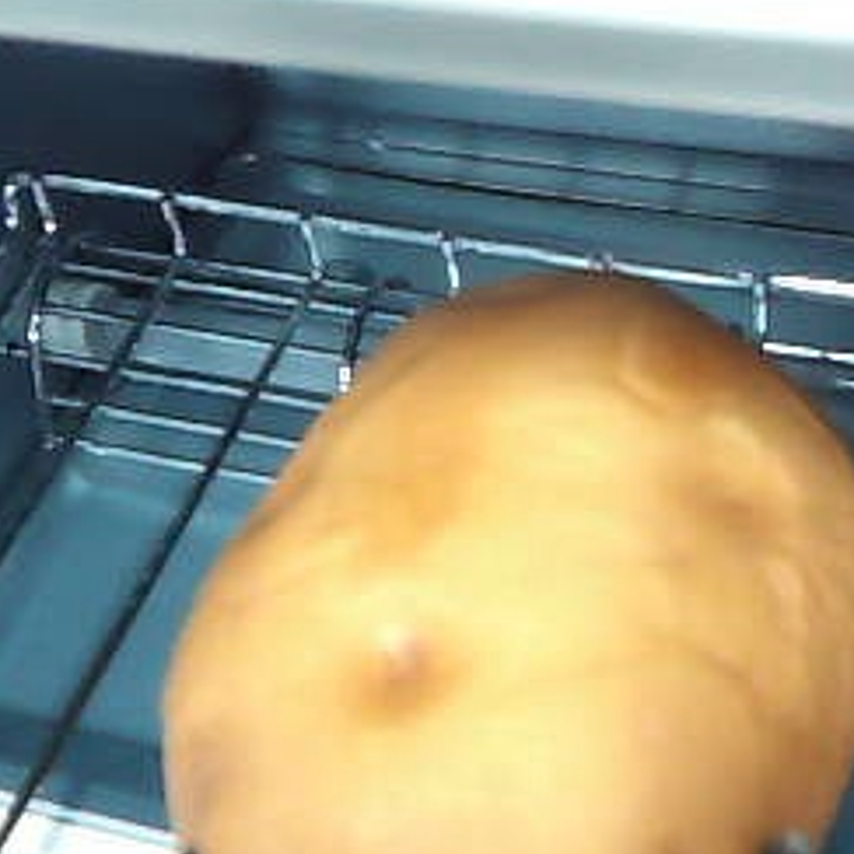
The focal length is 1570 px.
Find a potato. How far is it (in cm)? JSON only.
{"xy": [537, 645], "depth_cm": 11.7}
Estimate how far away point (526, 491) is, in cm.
12.4
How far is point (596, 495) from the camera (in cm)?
12.5
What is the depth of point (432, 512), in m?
0.12
